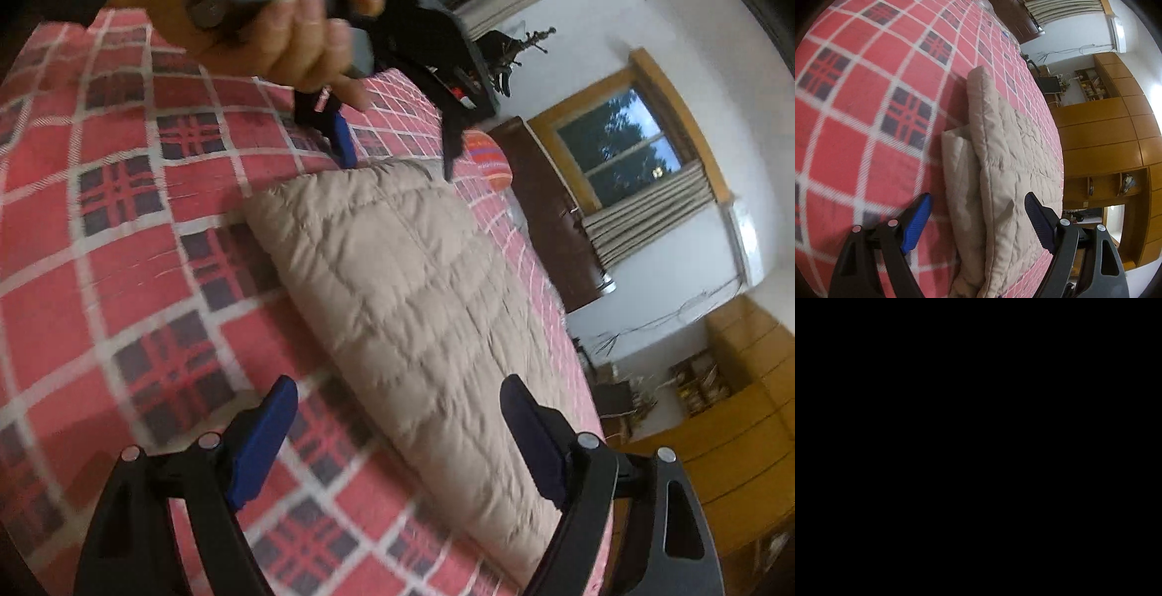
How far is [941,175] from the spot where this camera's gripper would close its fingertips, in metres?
0.038

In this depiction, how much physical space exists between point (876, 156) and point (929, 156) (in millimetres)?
44

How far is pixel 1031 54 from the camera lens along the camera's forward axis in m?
2.124

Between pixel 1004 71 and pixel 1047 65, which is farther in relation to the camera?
pixel 1047 65

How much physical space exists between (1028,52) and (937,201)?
3.075 m

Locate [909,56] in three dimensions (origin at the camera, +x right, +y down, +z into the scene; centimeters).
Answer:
(-6.5, -9.5, 9.8)

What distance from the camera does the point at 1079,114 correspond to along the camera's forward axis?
1.607 metres

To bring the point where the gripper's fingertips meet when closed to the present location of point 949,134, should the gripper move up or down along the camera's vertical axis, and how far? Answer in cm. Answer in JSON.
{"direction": "up", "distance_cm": 5.3}

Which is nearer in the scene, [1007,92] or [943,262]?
[943,262]

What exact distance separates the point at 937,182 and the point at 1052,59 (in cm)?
324.8

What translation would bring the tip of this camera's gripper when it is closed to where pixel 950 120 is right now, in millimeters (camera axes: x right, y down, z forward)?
(-26, -70, 2)

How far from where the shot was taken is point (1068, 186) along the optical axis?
163.5cm

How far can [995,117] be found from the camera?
129 mm

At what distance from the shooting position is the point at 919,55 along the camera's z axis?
4.19 inches

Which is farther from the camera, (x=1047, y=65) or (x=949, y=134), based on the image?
(x=1047, y=65)

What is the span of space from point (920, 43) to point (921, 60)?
2.8 centimetres

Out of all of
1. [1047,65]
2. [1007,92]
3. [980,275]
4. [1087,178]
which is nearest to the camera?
[980,275]

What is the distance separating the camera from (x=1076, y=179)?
1.531m

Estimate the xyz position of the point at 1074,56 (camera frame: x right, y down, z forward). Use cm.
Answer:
(200.6, -205.7, 183.4)

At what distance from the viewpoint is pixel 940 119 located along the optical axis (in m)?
0.123

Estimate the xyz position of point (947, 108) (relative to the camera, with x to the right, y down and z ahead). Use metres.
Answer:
(-0.030, -0.047, 0.131)

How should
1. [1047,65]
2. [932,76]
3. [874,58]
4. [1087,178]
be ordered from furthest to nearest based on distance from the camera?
1. [1047,65]
2. [1087,178]
3. [932,76]
4. [874,58]

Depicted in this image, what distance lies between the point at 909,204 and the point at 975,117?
0.091 meters

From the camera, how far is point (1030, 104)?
0.368 metres

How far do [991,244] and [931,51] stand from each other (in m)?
0.200

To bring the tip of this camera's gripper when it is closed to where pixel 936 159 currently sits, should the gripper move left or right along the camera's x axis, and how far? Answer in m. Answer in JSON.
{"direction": "left", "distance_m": 0.034}

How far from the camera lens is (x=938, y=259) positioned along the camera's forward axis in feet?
0.324
